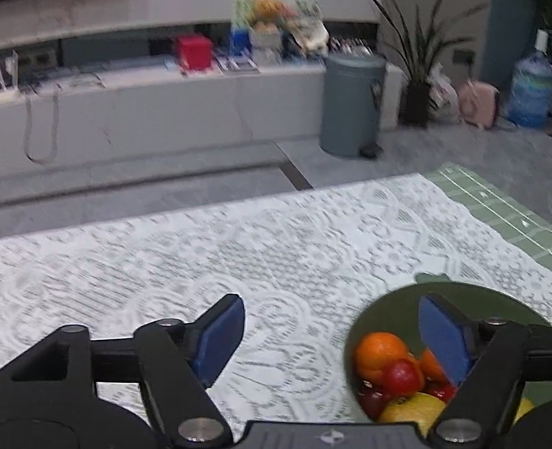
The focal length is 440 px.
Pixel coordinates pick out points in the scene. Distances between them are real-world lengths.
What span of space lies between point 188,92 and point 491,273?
144.9cm

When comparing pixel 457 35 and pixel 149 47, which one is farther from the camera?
pixel 457 35

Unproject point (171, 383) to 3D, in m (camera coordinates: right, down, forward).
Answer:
(-0.021, 0.031, 0.079)

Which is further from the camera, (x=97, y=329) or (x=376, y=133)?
(x=376, y=133)

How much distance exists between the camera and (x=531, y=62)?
82.75 inches

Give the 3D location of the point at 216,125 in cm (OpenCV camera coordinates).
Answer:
(-25.3, -40.9, 179.2)

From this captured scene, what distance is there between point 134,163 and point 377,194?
1.285 m

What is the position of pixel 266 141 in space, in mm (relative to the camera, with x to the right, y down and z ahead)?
(-44, -361, 1907)

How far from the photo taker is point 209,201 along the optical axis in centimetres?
149.1

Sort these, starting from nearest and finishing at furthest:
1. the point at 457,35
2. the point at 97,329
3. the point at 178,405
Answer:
the point at 178,405 → the point at 97,329 → the point at 457,35

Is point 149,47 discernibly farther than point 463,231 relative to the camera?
Yes

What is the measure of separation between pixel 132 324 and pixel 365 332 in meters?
0.247

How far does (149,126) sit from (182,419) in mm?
1757

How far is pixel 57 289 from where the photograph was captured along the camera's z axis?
1.588 feet

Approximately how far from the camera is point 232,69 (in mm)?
1764

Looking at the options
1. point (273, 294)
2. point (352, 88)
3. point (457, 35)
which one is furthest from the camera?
point (457, 35)

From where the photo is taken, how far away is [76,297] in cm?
47.5

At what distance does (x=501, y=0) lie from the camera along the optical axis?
2.104m

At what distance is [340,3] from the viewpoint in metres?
1.919

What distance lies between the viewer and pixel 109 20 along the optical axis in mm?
1646

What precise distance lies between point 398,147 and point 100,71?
1388 millimetres

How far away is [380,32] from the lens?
2.059 meters

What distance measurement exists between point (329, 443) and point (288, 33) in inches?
79.21
